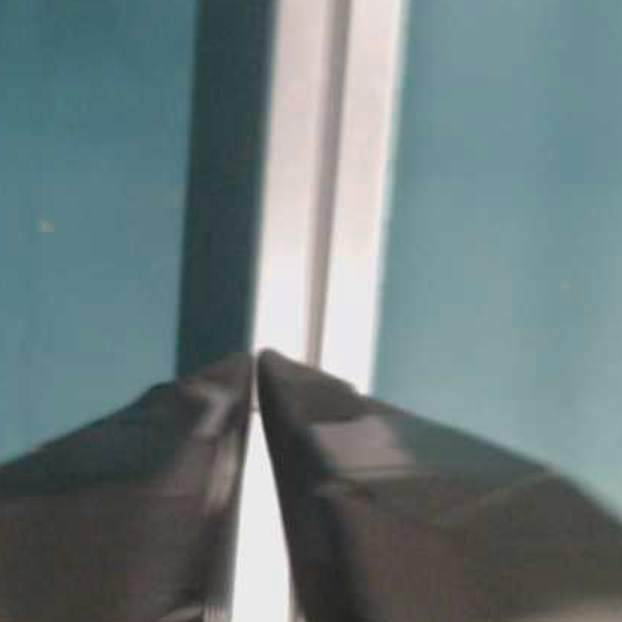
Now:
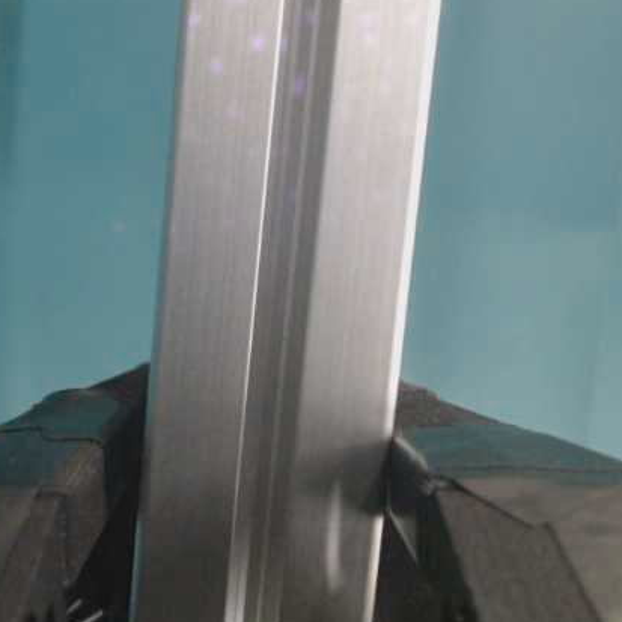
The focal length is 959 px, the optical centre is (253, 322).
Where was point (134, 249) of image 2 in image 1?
[55, 189]
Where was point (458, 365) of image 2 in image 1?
[596, 362]
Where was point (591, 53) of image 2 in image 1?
out of view
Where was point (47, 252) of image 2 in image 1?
out of view
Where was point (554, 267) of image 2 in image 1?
out of view
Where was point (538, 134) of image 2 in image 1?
out of view
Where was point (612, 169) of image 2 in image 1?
out of view
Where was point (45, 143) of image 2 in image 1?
out of view
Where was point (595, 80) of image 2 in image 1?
out of view
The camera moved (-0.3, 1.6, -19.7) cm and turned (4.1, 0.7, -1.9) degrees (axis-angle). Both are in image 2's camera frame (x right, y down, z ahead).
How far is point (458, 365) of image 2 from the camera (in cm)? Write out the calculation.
Same point in image 1: (596, 362)
Lens distortion: small
With the camera's turn undone = (596, 362) rotated by (-4.1, -0.7, 1.9) degrees = (582, 442)
Disparity in x = 582 - 458 = 124 px
Pixels from centre = 582 - 253 = 329 px
Depth = (focal length * move right - pixels from centre * move ahead) / disparity = (959 * (-0.3) - 329 * (-19.7)) / 124 = (-287.7 - (-6481.3)) / 124 = 6193.6 / 124 = 49.9 cm
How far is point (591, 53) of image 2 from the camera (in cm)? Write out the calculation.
Same point in image 1: out of view, so can't triangulate
Depth by eye: about 48.9 cm
